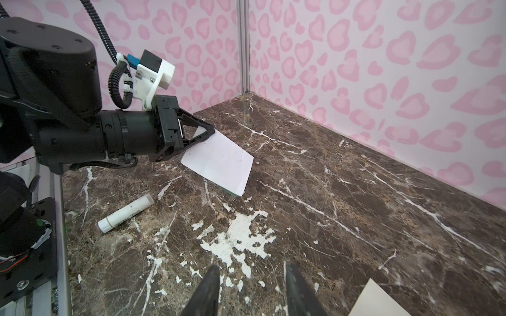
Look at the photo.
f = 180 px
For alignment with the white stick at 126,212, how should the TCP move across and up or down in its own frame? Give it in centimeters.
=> 24.9 cm to the left; 16.5 cm down
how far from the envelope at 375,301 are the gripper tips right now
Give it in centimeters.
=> 29.1 cm
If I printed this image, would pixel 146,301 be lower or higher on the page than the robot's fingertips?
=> Lower
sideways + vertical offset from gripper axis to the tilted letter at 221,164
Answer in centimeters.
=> 5.0 cm to the left; 6.3 cm down
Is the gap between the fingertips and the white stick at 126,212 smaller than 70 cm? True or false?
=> True
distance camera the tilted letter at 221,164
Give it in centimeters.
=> 31.4 cm
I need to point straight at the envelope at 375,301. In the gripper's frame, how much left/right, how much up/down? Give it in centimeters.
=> 18.5 cm to the right; 20.8 cm down
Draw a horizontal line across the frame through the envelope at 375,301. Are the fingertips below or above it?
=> Above
